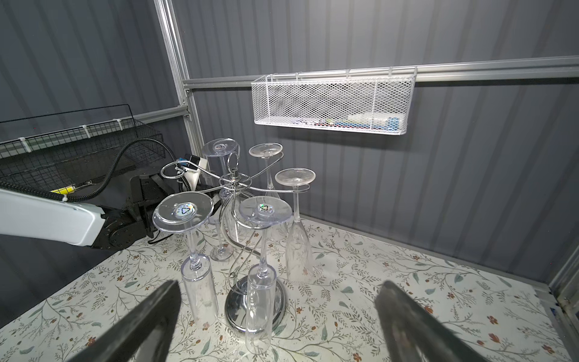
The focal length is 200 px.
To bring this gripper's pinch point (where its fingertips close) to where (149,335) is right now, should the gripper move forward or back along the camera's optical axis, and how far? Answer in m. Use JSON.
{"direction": "back", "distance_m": 0.025}

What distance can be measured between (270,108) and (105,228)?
43.8 cm

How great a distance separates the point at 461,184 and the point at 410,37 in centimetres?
35.7

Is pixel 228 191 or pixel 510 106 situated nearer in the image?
pixel 228 191

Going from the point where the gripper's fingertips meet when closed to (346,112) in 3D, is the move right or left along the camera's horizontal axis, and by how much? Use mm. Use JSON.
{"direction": "right", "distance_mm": 161}

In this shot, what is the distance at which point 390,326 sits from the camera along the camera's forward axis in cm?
8.8

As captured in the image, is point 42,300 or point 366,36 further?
point 42,300

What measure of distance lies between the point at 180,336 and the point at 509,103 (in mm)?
839

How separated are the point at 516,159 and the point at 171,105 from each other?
1.06m

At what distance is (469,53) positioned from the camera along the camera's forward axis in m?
0.41

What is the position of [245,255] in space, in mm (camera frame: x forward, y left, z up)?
(638, 104, -231)

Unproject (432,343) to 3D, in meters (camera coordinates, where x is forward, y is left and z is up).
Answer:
(0.066, -0.050, -0.051)

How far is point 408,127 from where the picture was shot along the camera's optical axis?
51.9 cm

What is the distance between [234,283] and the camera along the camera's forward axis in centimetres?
55.1

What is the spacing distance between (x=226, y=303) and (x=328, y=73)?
0.61 meters

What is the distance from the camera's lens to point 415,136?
0.52m

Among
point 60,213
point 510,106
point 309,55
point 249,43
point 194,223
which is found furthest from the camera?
point 249,43

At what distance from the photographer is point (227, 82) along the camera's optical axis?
730 mm

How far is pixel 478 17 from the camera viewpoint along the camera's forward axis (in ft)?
1.28

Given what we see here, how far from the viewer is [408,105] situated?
409mm

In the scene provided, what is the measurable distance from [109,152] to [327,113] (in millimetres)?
688

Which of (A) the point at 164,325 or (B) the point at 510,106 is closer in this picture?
(A) the point at 164,325

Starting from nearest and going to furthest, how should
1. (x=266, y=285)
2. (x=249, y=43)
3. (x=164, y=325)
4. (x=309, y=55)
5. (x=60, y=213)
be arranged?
(x=164, y=325) < (x=266, y=285) < (x=60, y=213) < (x=309, y=55) < (x=249, y=43)

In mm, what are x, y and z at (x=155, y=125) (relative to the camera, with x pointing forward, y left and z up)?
(792, 480, 185)

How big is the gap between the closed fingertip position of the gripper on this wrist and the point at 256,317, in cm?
29.7

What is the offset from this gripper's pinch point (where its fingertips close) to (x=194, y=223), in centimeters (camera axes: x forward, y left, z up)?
(15.4, 10.2, -0.3)

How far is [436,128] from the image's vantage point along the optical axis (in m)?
0.49
